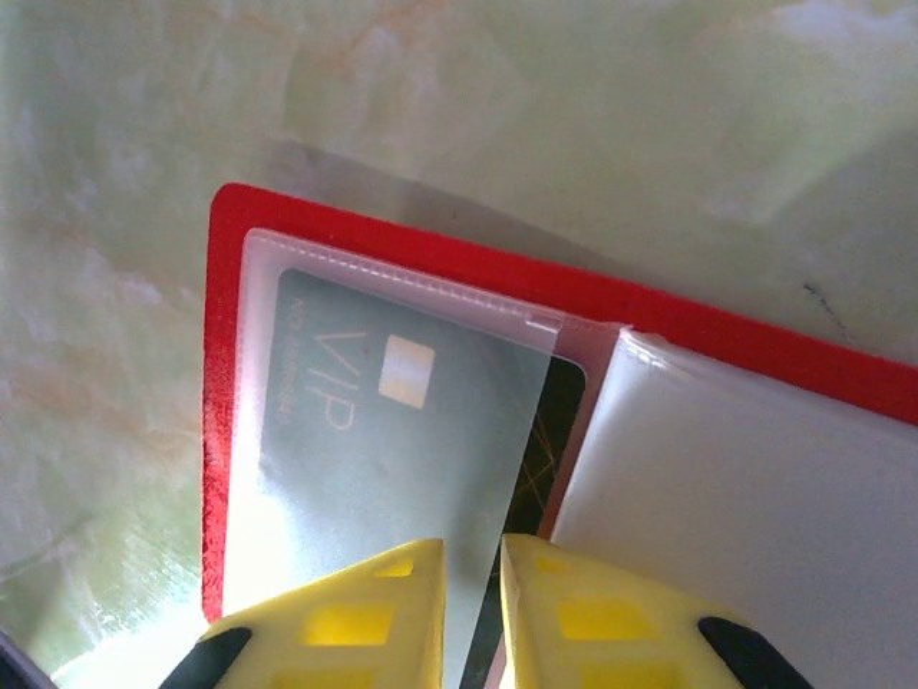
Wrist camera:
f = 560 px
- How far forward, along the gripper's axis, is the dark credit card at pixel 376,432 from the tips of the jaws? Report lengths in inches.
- 0.5in
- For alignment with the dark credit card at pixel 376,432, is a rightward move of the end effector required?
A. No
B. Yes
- A.
